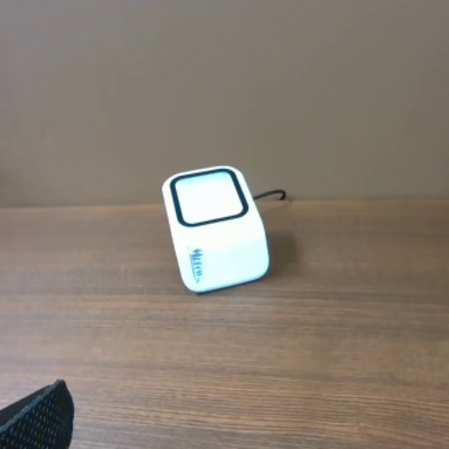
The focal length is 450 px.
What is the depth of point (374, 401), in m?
0.308
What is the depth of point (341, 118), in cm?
56.5
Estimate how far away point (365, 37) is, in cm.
51.2
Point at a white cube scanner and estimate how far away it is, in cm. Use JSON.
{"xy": [216, 225], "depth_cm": 43.2}
